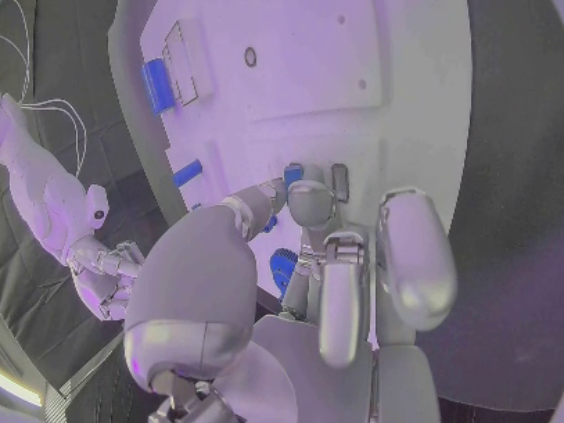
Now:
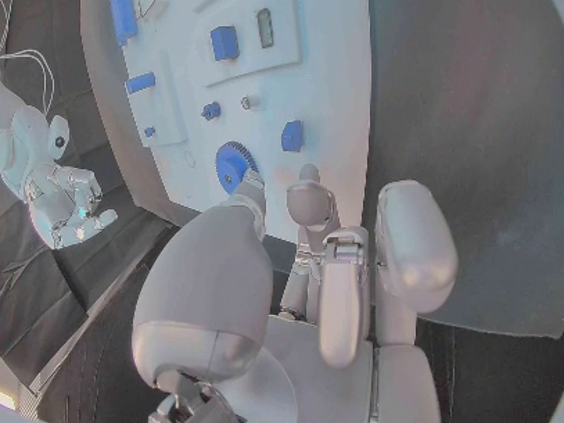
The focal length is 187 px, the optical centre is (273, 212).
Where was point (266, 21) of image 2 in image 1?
[346, 176]
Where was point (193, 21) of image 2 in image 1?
[248, 128]
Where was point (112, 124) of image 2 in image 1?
[151, 170]
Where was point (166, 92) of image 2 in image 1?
[217, 186]
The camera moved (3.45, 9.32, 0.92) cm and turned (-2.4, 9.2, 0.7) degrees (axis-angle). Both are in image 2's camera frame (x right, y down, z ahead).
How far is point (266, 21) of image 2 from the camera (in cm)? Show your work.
In image 1: (346, 176)
Lens distortion: small
With the camera's turn undone = (346, 176) rotated by (2.4, -9.2, -0.7) degrees = (313, 169)
Shift in y = 169 - 21 = 148 px
Pixels from centre = 169 - 212 = -43 px
Depth = (focal length × move down - pixels from centre × move ahead) / shift = (187 × 9.32 - (-43) × 0.92) / 148 = (1742.84 - (-39.56)) / 148 = 1782.4 / 148 = 12.0 cm
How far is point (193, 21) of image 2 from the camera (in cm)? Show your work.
In image 1: (248, 128)
Lens distortion: too large to triangulate
Estimated depth ≈ 15.0 cm
